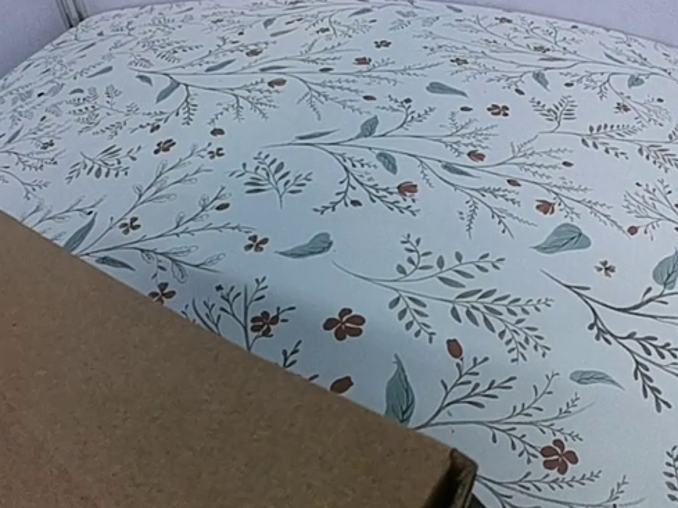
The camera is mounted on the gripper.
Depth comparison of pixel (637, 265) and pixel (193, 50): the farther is pixel (193, 50).
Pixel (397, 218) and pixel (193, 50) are 0.316 m apart.
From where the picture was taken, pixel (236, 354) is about 0.087 m away.
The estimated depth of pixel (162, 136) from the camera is 0.322 m.
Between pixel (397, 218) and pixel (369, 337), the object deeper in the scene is pixel (397, 218).
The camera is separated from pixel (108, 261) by 0.242 m.
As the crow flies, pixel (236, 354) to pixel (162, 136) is 0.279 m.
